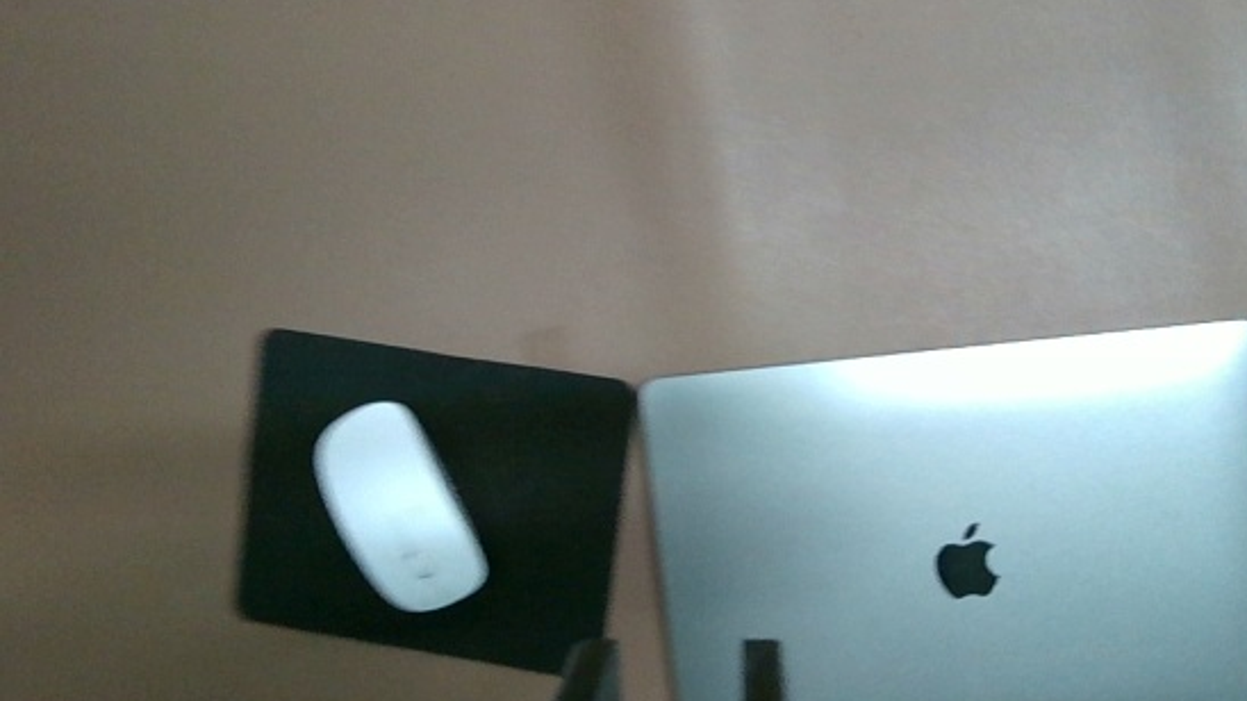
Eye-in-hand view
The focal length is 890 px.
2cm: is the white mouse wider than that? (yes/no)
yes

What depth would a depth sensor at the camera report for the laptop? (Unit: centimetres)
Measured from the camera, the laptop is 43.5cm away.

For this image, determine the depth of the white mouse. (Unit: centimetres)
The scene depth at the white mouse is 44.1cm.

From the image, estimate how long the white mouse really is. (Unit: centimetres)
A ruler laid along the white mouse would read about 11.2cm.

